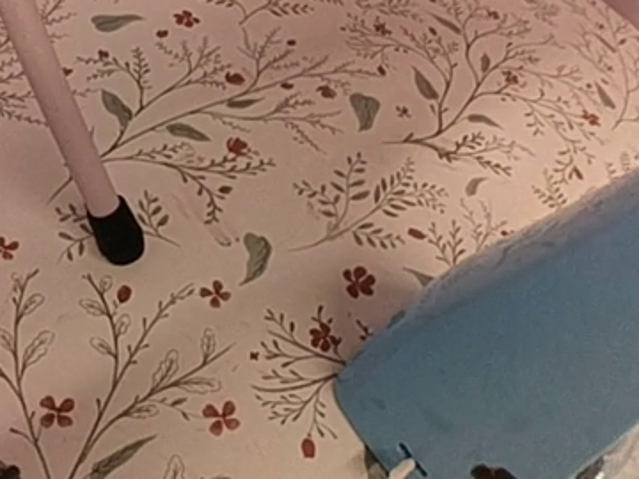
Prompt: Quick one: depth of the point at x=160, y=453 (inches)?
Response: Around 8.2 in.

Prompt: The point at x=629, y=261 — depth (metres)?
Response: That's 0.142 m.

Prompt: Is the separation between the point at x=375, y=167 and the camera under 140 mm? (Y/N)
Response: N

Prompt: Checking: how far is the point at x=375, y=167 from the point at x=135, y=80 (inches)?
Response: roughly 5.5 in

